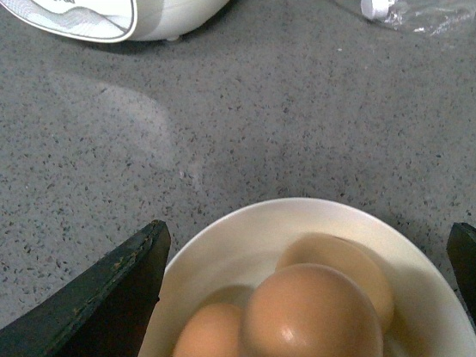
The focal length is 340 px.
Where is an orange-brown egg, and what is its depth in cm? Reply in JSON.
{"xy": [306, 311], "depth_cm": 8.2}
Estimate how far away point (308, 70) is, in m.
0.28
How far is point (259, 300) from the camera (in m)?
0.09
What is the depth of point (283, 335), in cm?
8.1
